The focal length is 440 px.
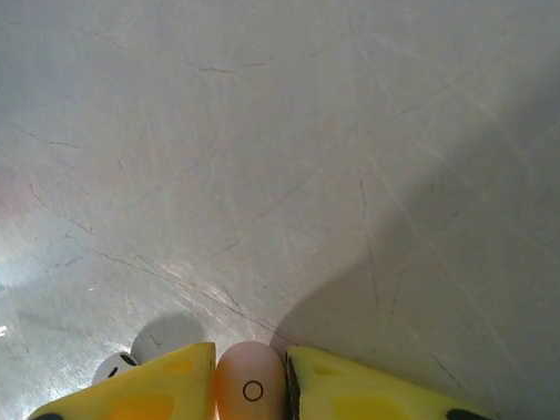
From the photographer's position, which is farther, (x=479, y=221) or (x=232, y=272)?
(x=232, y=272)

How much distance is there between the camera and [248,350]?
9.3 cm

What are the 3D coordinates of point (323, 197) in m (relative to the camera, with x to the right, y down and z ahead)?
(0.008, -0.002, 0.079)

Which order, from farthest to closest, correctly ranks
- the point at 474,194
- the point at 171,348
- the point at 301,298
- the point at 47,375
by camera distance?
1. the point at 47,375
2. the point at 171,348
3. the point at 301,298
4. the point at 474,194

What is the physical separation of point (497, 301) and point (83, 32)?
0.360ft

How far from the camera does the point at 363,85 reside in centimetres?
6.9

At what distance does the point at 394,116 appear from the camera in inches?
2.67

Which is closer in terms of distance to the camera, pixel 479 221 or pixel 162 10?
pixel 479 221

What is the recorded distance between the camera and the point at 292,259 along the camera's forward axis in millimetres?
87

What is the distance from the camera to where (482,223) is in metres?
0.07

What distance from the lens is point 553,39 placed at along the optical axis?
0.178 feet

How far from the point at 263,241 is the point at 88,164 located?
0.210 feet

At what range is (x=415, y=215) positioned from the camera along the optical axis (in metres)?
0.07

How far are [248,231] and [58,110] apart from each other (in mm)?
76

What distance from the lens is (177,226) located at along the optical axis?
10.5 centimetres

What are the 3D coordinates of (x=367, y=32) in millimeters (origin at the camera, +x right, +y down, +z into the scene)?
(13, -27, 67)

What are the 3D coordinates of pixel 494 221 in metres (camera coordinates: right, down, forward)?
(0.030, 0.002, 0.064)

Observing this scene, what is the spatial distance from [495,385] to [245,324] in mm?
51

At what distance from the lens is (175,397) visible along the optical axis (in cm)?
6.8

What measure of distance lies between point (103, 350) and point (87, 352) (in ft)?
0.04

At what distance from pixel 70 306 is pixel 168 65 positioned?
0.10 metres

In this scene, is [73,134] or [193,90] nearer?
[193,90]

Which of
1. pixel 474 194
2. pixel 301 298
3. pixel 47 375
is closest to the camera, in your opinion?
pixel 474 194
